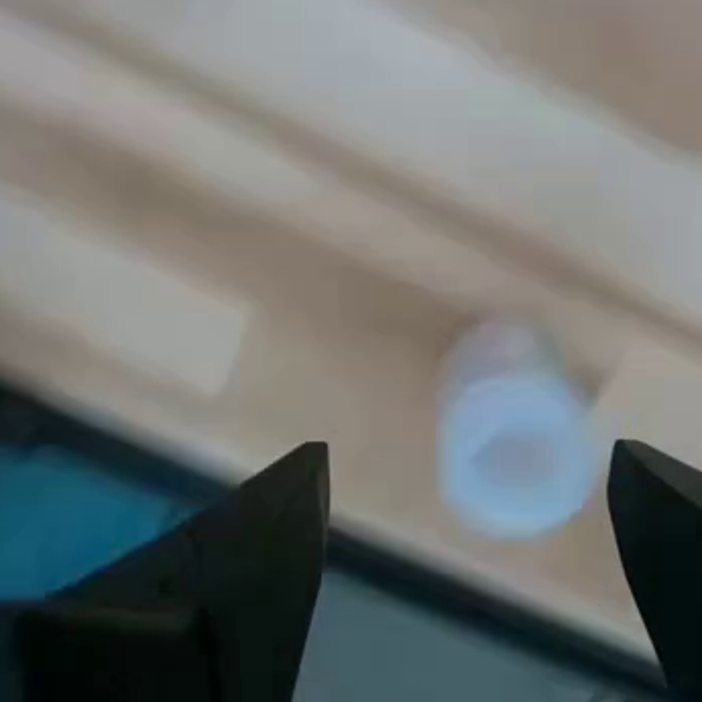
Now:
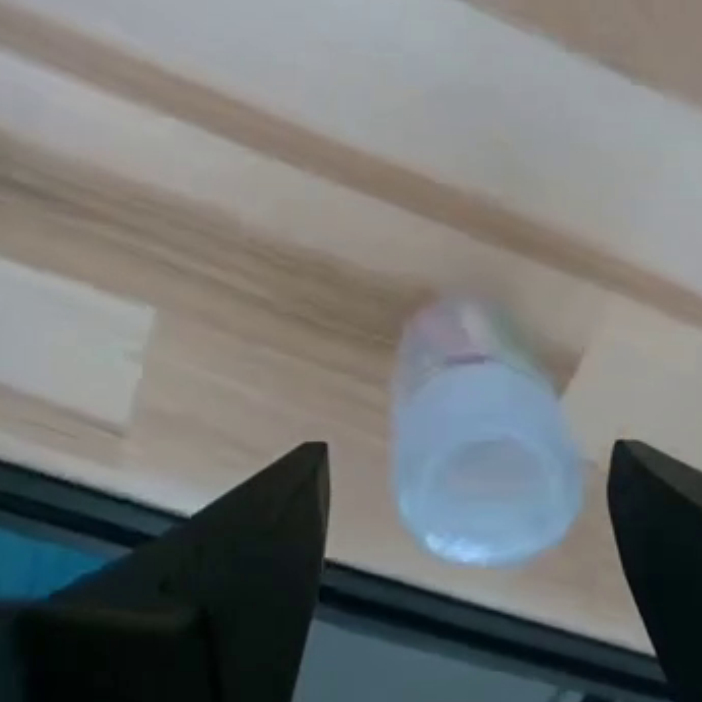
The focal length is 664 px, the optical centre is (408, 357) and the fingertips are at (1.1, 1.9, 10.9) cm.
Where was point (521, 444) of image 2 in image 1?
[548, 433]
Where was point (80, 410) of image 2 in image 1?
[180, 385]
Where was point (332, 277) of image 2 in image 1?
[401, 294]
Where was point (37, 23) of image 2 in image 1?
[190, 73]
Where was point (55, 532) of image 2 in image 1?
[148, 485]
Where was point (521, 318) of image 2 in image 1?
[561, 339]
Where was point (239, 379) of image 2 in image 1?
[314, 370]
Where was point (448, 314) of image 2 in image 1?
[497, 331]
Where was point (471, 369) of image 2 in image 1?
[512, 374]
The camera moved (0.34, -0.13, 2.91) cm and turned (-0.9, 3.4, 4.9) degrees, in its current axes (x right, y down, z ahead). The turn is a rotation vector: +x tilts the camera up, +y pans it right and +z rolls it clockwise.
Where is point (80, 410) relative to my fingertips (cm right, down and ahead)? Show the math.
Same point in image 1: (180, 385)
Lens distortion: small
With the camera's turn undone = (180, 385) rotated by (0.9, -3.4, -4.9) degrees = (138, 397)
Shift in x = 138 − 80 = 58 px
Pixels from centre = 138 − 408 = -270 px
Depth = (focal length × move right − pixels from centre × move ahead) / shift = (664 × 0.34 − (-270) × 2.91) / 58 = (225.76 − (-785.7)) / 58 = 1011.46 / 58 = 17.4 cm
Right of the camera = (x − centre x) × depth / focal length = (80 − 408) × 17.4 / 664 = -8.6 cm
Down from the camera = (y − centre y) × depth / focal length = (410 − 357) × 17.4 / 664 = 1.4 cm
Offset = (right, down, depth) − fingertips = (-8.6, 1.4, 17.4) − (1.1, 1.9, 10.9) = (-9.7, -0.5, 6.5) cm
Would the fingertips close on that exact spot? no
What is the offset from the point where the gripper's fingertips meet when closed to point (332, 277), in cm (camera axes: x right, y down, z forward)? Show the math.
Same point in image 1: (401, 294)
Lens distortion: small
With the camera's turn undone = (401, 294) rotated by (0.9, -3.4, -4.9) degrees = (356, 286)
Shift in x = 356 − 332 = 24 px
Pixels from centre = 356 − 408 = -52 px
Depth = (focal length × move right − pixels from centre × move ahead) / shift = (664 × 0.34 − (-52) × 2.91) / 24 = (225.76 − (-151.32)) / 24 = 377.08 / 24 = 15.7 cm
Right of the camera = (x − centre x) × depth / focal length = (332 − 408) × 15.7 / 664 = -1.8 cm
Down from the camera = (y − centre y) × depth / focal length = (277 − 357) × 15.7 / 664 = -1.9 cm
Offset = (right, down, depth) − fingertips = (-1.8, -1.9, 15.7) − (1.1, 1.9, 10.9) = (-2.9, -3.8, 4.8) cm
Would the fingertips close on that exact spot? no
